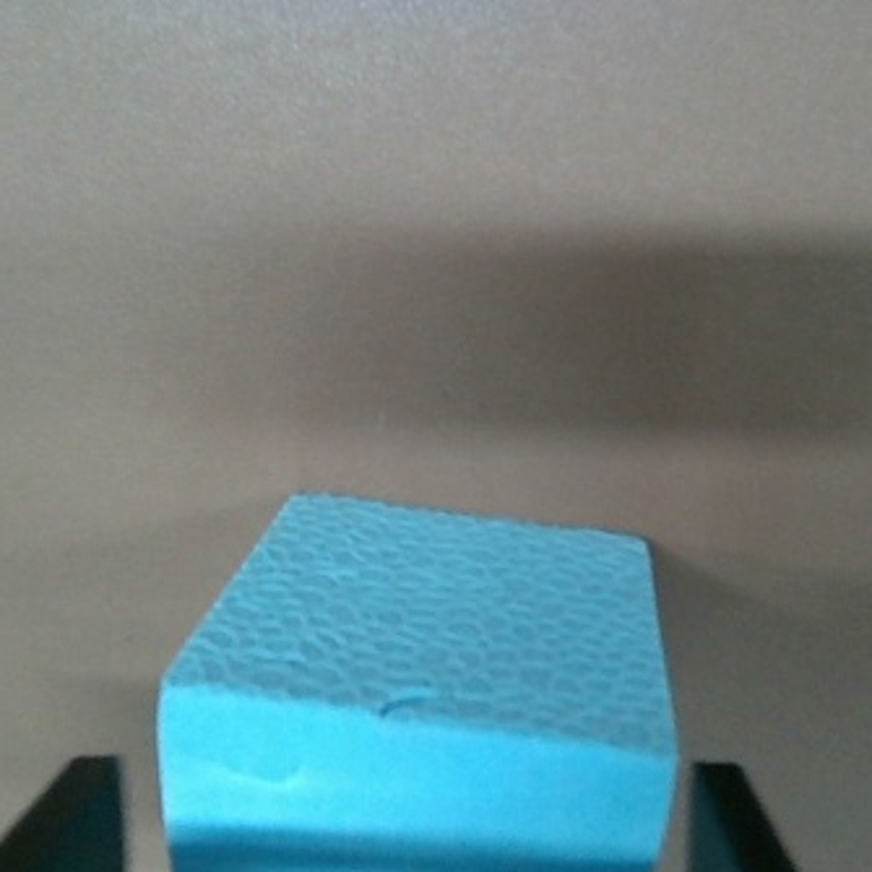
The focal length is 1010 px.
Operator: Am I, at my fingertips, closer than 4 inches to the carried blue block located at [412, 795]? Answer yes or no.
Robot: yes
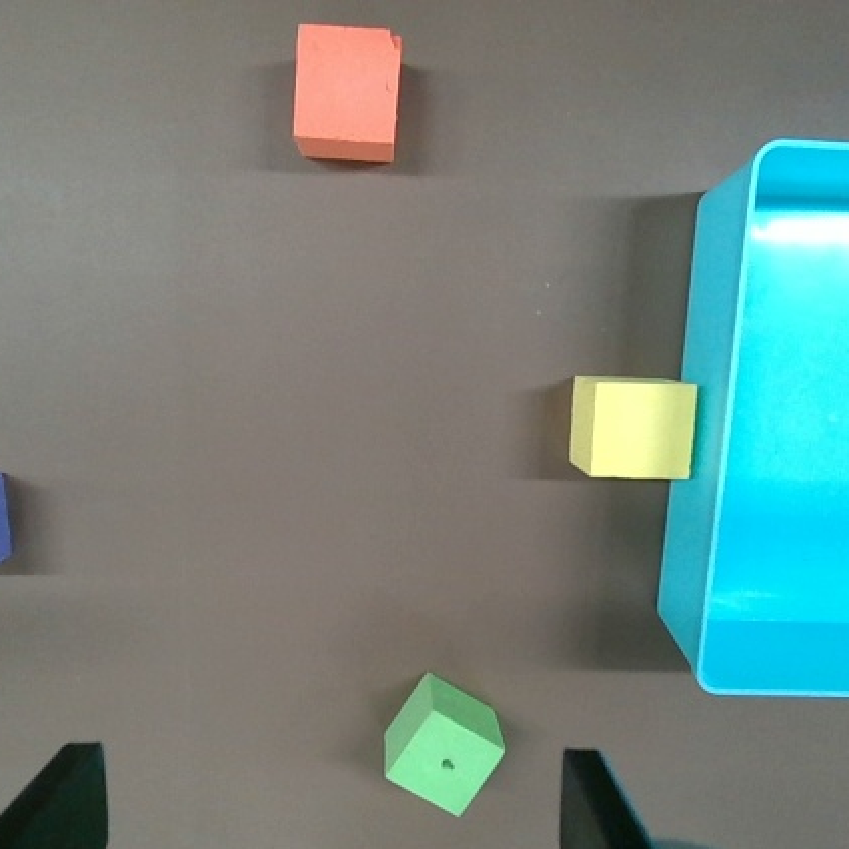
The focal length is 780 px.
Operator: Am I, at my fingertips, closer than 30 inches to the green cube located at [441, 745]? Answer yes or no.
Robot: yes
